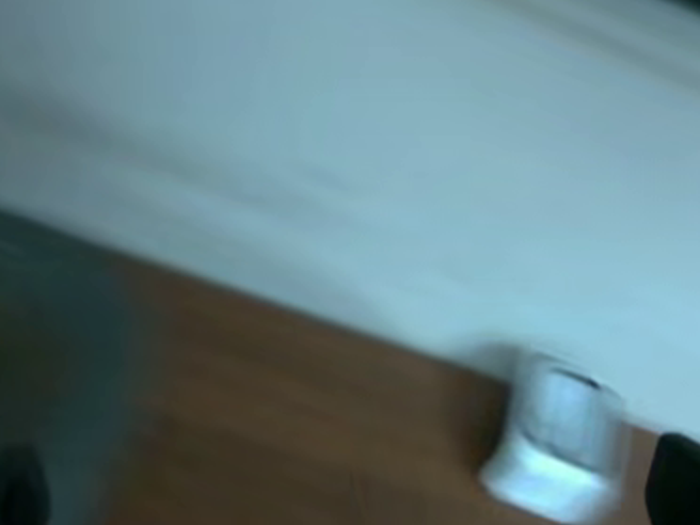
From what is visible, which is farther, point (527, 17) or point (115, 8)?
point (115, 8)

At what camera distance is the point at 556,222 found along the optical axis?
522 millimetres

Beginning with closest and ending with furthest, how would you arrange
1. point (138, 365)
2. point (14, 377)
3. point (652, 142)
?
point (652, 142), point (14, 377), point (138, 365)

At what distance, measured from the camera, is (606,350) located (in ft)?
2.029

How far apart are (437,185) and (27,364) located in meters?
0.378

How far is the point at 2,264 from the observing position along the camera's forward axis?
567 mm

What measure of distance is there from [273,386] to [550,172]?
0.312 m

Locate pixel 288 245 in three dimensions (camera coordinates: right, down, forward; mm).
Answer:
(-60, -17, 600)

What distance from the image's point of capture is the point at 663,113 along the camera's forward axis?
1.441 feet

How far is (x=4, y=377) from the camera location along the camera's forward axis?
50.1 cm

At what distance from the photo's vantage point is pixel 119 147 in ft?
1.824

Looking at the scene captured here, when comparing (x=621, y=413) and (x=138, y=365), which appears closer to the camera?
(x=138, y=365)

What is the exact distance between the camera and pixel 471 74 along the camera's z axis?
0.447 m

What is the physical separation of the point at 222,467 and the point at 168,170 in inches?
10.59

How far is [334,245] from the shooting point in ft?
1.931

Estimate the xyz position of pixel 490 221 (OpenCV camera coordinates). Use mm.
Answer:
(123, -36, 534)

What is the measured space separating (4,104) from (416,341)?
18.15 inches

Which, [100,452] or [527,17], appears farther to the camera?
[100,452]

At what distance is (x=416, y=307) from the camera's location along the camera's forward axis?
628 millimetres

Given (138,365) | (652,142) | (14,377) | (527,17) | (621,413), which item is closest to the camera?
(527,17)

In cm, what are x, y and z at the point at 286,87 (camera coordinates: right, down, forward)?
(-5.0, -13.9, 48.3)

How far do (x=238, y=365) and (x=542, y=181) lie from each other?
0.321 m

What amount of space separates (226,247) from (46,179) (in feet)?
0.619
